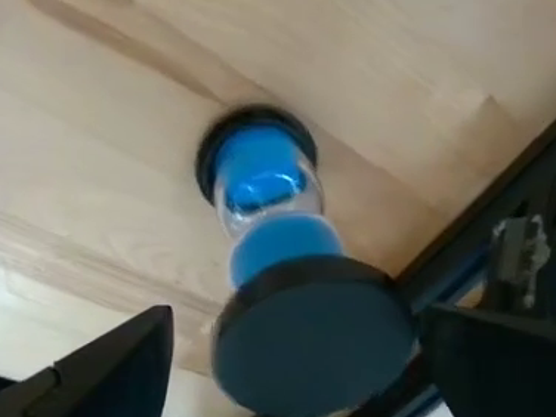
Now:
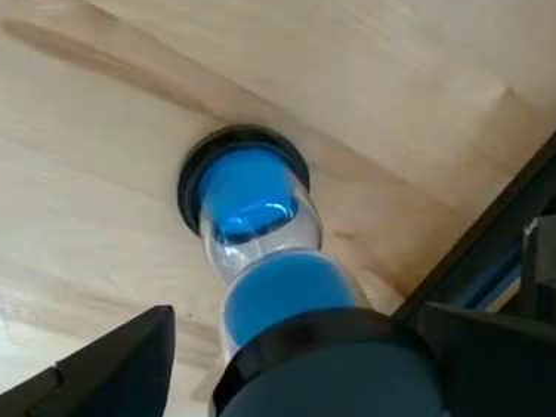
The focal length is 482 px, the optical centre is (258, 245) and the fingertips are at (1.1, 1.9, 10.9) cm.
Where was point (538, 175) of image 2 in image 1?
[514, 182]
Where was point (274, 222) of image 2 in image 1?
[281, 196]
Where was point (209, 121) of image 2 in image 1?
[219, 106]
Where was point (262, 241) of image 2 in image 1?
[269, 211]
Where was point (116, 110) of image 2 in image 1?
[130, 86]
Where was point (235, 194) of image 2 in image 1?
[248, 165]
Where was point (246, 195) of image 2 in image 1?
[258, 166]
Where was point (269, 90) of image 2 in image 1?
[277, 82]
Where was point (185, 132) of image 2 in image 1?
[197, 115]
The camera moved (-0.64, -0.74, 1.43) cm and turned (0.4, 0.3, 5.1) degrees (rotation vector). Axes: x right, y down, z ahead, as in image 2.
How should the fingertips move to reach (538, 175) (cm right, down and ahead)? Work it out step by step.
Match in image 1: (514, 182)
Lens distortion: small
Corrected for the turn = (514, 182) rotated by (-0.4, -0.3, -5.1) degrees = (504, 163)
Shift in x = 504 - 538 = -34 px
Pixels from centre = 504 - 258 = 246 px
Depth = (focal length · move right - pixels from centre · move ahead) / shift = (482 · (-0.64) - 246 · 1.43) / (-34) = (-308.48 - 351.78) / (-34) = -660.26 / (-34) = 19.4 cm
Right of the camera ≈ 11.4 cm
Down from the camera ≈ -2.9 cm
From the fingertips = (right, down, depth) - fingertips = (11.4, -2.9, 19.4) - (1.1, 1.9, 10.9) = (10.3, -4.8, 8.5) cm
Between the fingers? no
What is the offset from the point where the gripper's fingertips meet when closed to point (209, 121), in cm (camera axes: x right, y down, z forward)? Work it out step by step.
Match in image 1: (219, 106)
Lens distortion: small
Corrected for the turn = (219, 106) rotated by (-0.4, -0.3, -5.1) degrees = (205, 114)
Shift in y = 114 - 121 = -7 px, too small to triangulate
Depth ≈ 15.6 cm
Right of the camera = (x - centre x) · depth / focal length = (209 - 258) · 15.6 / 482 = -1.6 cm
Down from the camera = (y - centre y) · depth / focal length = (121 - 245) · 15.6 / 482 = -4.0 cm
From the fingertips = (right, down, depth) - fingertips = (-1.6, -4.0, 15.6) - (1.1, 1.9, 10.9) = (-2.7, -5.9, 4.7) cm
Between the fingers? no
